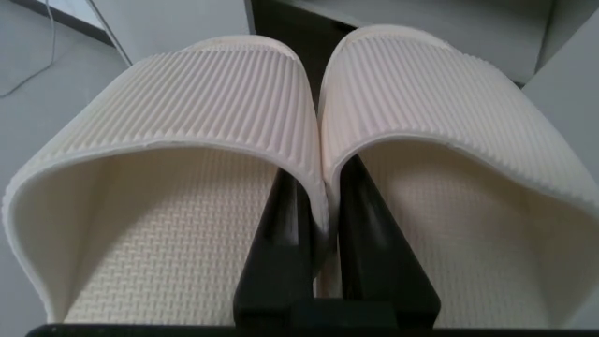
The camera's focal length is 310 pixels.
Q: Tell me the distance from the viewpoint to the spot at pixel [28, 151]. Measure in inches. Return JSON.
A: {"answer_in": 35.4}
